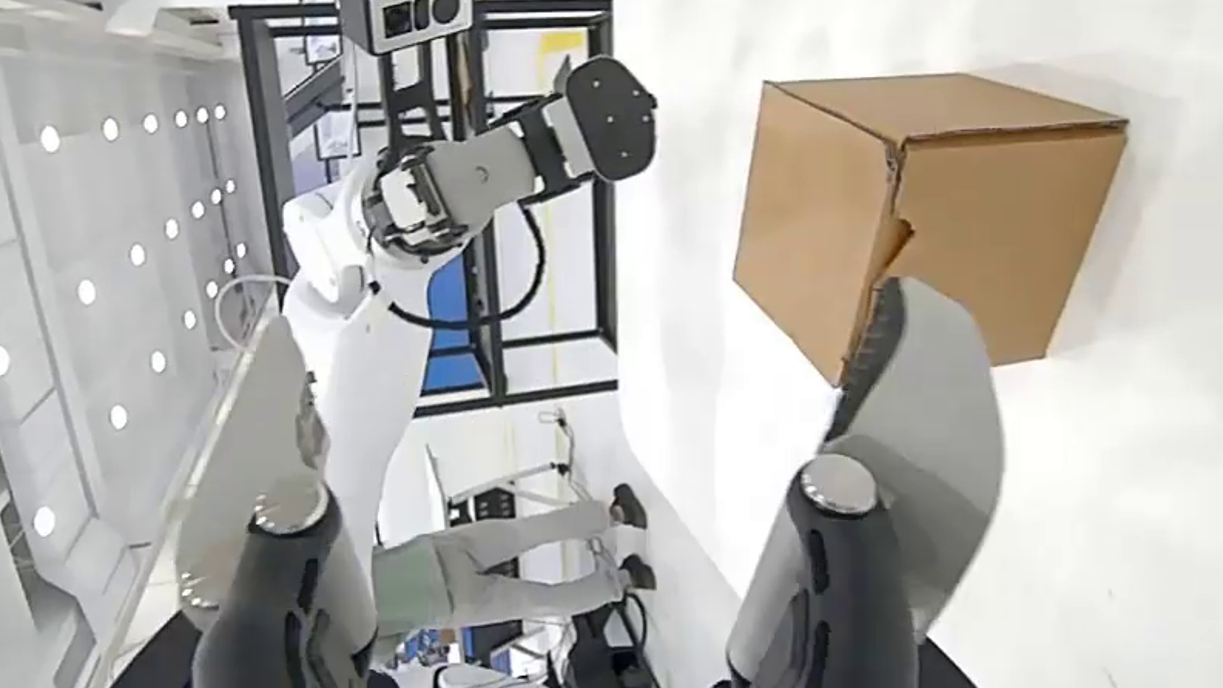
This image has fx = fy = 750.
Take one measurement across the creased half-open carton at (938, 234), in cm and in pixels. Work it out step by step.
Real span ≈ 11.5 cm
Edge pixels: (746, 205), (1083, 257)
Span in pixels = √((1083 - 746)² + (257 - 205)²) = 341 px
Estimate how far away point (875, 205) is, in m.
0.214
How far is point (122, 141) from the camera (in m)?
5.434
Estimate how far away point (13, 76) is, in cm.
454.3
